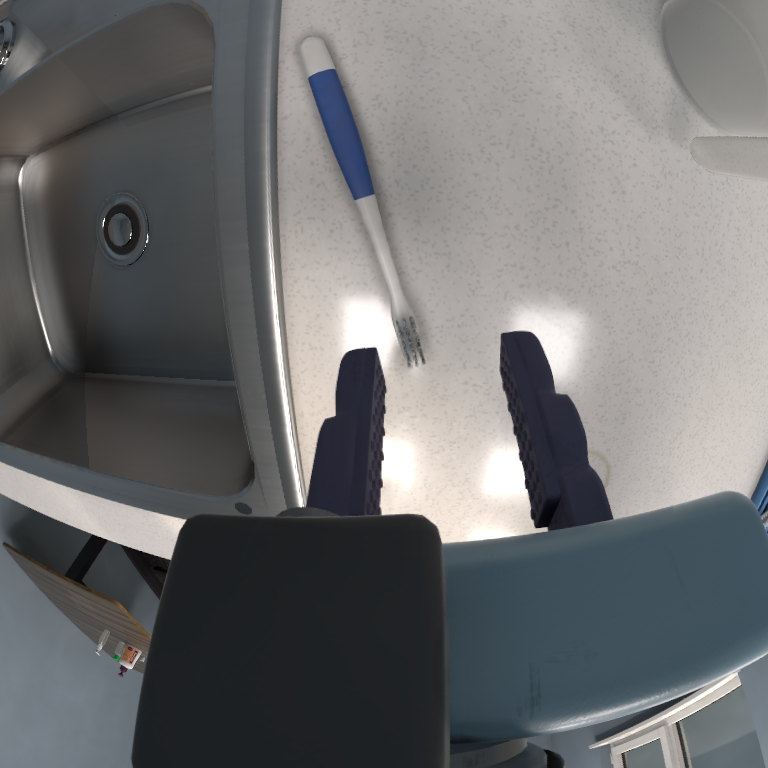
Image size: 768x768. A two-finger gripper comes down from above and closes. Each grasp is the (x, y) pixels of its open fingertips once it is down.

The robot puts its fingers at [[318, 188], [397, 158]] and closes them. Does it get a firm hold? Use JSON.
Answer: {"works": true}

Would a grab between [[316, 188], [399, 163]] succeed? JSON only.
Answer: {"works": true}

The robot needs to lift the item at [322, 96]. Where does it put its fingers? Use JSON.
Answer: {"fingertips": [[334, 207], [398, 187]]}

